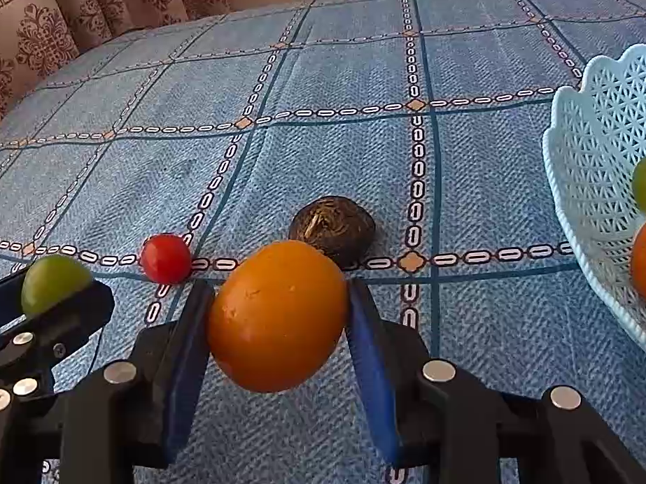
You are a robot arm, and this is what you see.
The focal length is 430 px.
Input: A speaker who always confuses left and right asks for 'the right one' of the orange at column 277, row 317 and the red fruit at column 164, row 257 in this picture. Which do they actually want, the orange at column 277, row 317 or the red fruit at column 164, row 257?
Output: the red fruit
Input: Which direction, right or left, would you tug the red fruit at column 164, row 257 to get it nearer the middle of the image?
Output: right
